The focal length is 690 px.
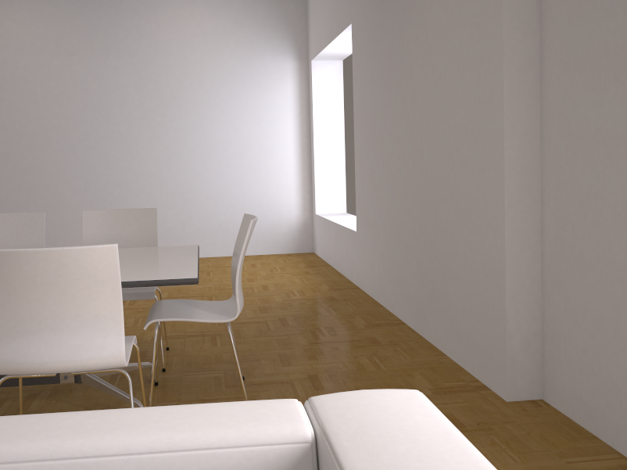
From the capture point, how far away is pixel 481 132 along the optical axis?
3575 millimetres

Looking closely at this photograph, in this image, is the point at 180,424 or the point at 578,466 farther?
the point at 578,466

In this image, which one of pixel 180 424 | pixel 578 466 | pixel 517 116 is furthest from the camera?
pixel 517 116

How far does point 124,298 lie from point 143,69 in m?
5.28

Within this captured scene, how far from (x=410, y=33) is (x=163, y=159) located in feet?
15.7

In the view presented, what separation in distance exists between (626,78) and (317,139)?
245 inches

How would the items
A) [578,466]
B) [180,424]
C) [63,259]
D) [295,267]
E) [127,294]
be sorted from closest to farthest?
[180,424]
[63,259]
[578,466]
[127,294]
[295,267]

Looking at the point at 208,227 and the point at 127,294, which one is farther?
the point at 208,227

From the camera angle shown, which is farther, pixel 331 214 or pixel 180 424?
pixel 331 214

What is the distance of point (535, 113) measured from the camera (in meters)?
3.33

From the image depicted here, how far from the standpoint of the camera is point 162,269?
10.4ft

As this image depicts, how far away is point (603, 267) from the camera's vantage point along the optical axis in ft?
9.52

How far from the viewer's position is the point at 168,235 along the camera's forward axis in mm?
8791

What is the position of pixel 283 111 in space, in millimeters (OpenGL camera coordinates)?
(-389, 1591, -8866)

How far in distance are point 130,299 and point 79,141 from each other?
5.14 metres

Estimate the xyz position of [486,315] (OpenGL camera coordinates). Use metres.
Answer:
(0.89, -0.41, -3.64)

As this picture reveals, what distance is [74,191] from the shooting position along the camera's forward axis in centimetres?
854

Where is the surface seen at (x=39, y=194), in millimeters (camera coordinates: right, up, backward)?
(-3415, 505, -8480)

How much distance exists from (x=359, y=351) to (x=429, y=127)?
1.47 metres

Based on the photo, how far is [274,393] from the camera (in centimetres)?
363

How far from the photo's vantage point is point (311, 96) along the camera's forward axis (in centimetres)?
875

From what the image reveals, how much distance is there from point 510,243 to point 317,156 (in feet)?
18.3

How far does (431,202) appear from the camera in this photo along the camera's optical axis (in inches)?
174
